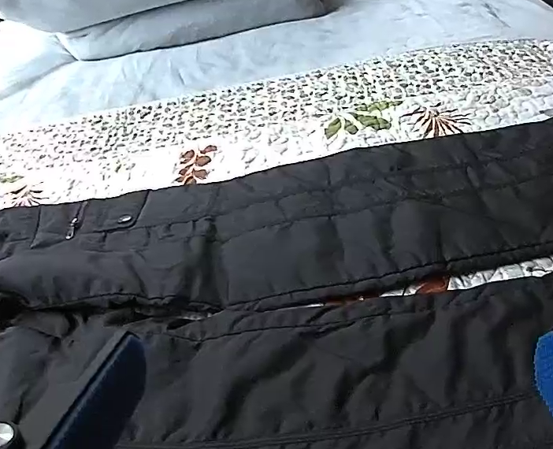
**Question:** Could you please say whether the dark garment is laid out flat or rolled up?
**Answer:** Laid out flat

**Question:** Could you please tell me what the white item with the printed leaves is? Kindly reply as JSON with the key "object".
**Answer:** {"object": "quilt"}

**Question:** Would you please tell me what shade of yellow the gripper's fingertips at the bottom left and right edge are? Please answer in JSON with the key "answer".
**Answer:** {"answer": "The gripper's fingertips aren't yellow; they are blue."}

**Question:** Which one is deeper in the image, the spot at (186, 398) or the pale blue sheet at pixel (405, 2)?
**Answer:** The pale blue sheet at pixel (405, 2)

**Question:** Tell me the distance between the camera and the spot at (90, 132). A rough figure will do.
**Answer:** Roughly 81 centimeters

